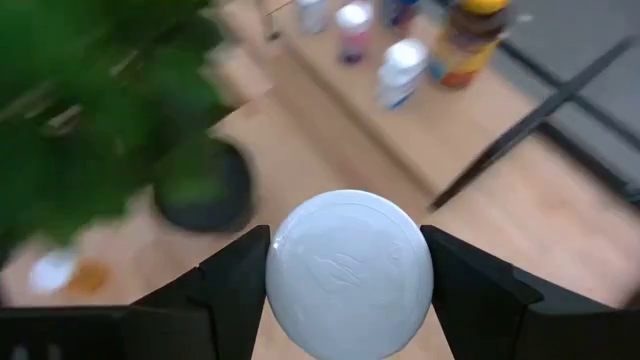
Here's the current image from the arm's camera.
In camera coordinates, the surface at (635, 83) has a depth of 149.7 centimeters.
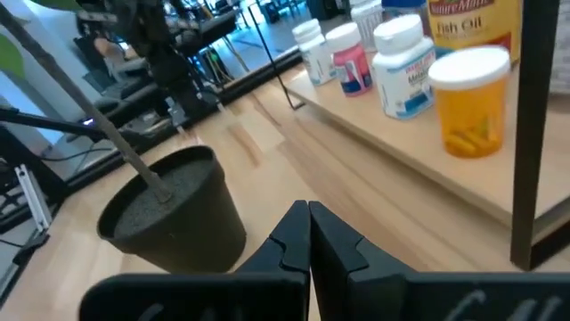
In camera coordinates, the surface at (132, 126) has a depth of 100.4 centimeters.
